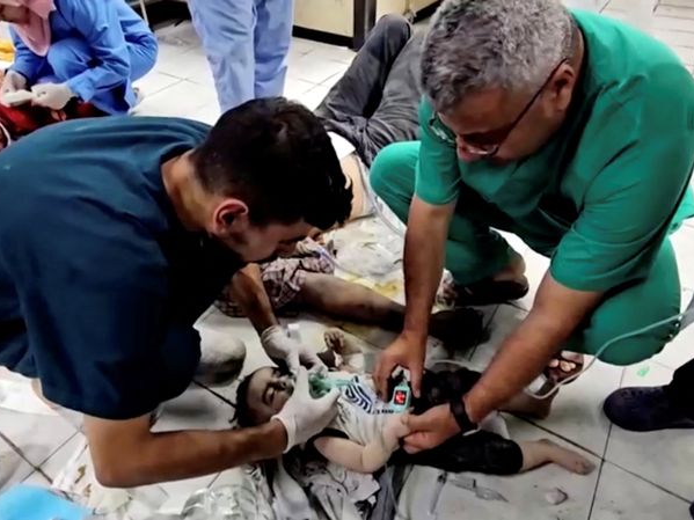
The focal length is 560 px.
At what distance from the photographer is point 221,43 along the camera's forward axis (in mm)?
1771

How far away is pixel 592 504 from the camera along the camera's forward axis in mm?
1092

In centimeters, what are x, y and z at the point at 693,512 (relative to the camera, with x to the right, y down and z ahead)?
(66, 48, 106)

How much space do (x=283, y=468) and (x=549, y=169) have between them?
0.74m

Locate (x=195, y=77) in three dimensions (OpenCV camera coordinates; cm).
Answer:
(-73, -88, 268)

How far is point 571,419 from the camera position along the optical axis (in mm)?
1237

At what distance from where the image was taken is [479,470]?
113 cm

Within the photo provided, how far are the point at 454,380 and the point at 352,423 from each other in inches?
8.9

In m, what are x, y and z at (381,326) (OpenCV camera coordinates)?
(0.09, 0.17, 1.44)

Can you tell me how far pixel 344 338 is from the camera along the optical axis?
141 centimetres

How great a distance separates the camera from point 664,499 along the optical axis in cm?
110

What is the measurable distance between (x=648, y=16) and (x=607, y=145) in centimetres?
317

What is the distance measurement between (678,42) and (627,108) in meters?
2.77

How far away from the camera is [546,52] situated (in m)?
0.71

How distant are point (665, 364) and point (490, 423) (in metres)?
0.52

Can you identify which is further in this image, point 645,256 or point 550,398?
point 550,398

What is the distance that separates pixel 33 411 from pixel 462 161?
1.07 m

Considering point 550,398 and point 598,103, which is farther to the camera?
point 550,398

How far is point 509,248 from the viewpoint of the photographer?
1.42 meters

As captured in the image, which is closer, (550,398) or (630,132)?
(630,132)

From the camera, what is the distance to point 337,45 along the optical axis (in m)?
3.03

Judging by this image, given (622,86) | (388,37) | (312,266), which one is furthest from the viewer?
(388,37)

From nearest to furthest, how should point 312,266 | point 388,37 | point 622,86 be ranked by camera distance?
point 622,86, point 312,266, point 388,37
